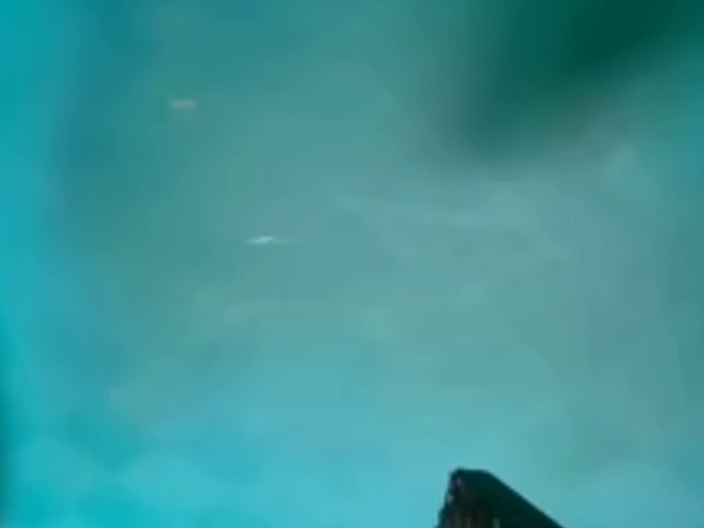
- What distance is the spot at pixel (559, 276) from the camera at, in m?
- 0.126 m
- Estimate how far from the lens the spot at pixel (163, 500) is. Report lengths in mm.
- 159 mm
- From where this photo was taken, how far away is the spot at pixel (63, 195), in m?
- 0.127 m
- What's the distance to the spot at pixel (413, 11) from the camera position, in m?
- 0.108 m
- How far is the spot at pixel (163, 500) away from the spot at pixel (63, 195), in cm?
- 5.4 cm
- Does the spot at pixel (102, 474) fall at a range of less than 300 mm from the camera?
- Yes
